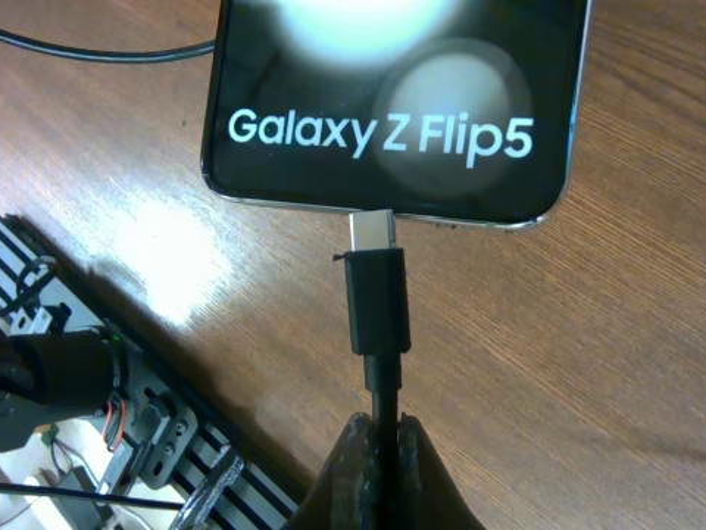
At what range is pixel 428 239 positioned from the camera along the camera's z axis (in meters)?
0.313

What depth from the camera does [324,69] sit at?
0.092 metres

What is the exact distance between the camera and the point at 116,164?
433mm

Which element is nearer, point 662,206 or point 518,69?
point 518,69

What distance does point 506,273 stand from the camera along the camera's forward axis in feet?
0.953

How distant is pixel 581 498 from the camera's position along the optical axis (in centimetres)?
26.5

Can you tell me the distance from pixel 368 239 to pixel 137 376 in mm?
330

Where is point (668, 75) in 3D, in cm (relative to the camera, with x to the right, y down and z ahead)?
(18.3, -11.0, 26.0)

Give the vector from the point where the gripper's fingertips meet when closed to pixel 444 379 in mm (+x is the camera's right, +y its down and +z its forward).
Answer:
(52, 38, 207)

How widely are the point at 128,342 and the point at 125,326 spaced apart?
31 millimetres

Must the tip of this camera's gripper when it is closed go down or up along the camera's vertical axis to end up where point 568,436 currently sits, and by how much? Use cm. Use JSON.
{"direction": "down", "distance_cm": 6.6}

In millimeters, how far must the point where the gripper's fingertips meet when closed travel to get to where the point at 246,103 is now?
73

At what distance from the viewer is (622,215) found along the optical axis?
0.871 feet

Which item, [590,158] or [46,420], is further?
[46,420]

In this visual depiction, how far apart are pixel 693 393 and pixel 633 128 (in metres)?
0.154

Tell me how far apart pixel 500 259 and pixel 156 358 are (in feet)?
0.894

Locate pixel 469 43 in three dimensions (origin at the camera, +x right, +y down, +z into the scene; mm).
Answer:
(21, -40, 85)

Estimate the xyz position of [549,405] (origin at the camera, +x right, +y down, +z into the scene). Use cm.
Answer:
(11.7, 8.4, 27.5)

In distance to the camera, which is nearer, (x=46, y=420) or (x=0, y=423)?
(x=0, y=423)

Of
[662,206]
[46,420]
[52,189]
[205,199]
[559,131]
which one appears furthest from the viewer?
[52,189]

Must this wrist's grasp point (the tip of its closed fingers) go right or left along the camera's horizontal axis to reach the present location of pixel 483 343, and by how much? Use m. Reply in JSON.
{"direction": "right", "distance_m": 0.074}

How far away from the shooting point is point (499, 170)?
8.3 cm

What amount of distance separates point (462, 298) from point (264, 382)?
15.9 centimetres

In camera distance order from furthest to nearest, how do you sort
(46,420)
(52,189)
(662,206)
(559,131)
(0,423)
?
(52,189) → (46,420) → (0,423) → (662,206) → (559,131)

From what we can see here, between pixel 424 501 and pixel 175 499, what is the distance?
35.4 cm

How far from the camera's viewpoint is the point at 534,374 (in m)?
0.280

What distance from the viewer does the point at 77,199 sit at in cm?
45.0
